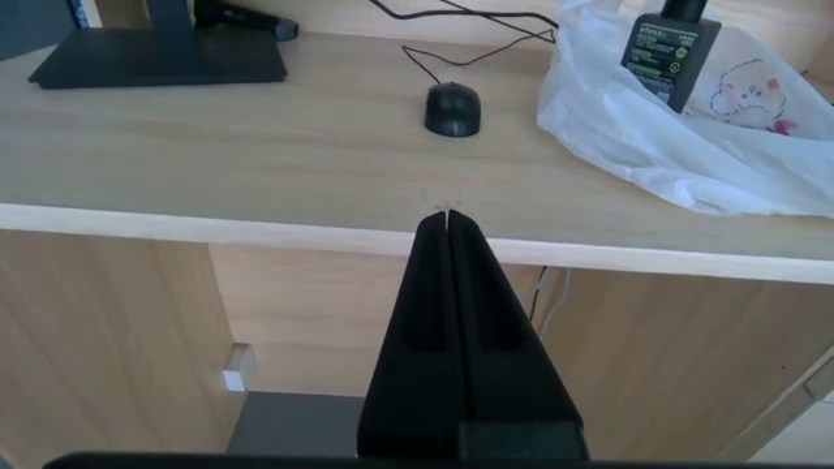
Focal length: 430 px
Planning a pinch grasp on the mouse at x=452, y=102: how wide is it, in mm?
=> About 54 mm
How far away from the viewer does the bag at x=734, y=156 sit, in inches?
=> About 11.5 in
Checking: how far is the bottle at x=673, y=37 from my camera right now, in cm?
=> About 37.8 cm
